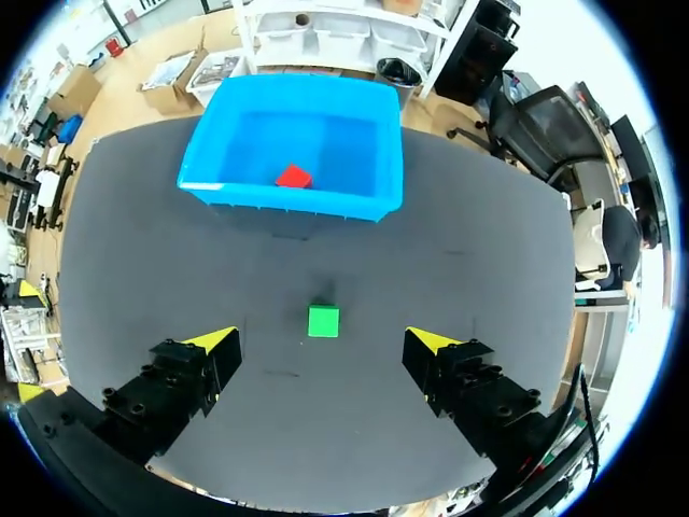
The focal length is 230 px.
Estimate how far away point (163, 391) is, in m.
0.040
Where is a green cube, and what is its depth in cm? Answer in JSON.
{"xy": [324, 318], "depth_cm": 21.7}
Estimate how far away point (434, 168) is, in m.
0.280
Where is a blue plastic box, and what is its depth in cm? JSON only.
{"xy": [334, 126], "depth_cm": 27.6}
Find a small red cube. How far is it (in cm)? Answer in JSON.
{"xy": [295, 178], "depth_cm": 23.3}
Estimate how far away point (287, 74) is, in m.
0.211
